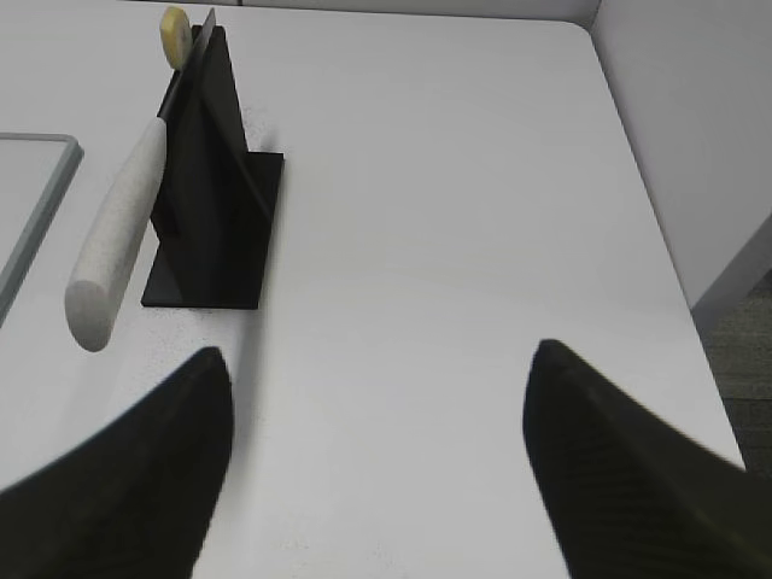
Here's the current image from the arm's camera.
Question: For the TCP to reach the stuck slice located at (x=176, y=35), what translation is needed in the TCP frame?
A) right by 115 mm; up by 52 mm; forward by 278 mm B) right by 115 mm; down by 52 mm; forward by 278 mm C) left by 115 mm; down by 52 mm; forward by 278 mm D) left by 115 mm; up by 52 mm; forward by 278 mm
Answer: D)

Question: With 200 mm more along my pointing direction, would I still be short of the stand located at (x=217, y=205)?
A) Yes B) No
Answer: A)

Question: Is the knife handle located at (x=115, y=234) located on the left relative to the gripper in this image?
A) Yes B) No
Answer: A)

Question: Tool tip moves 63 mm along its heading. Still short of the knife handle located at (x=115, y=234) afterwards?
A) Yes B) No
Answer: A)

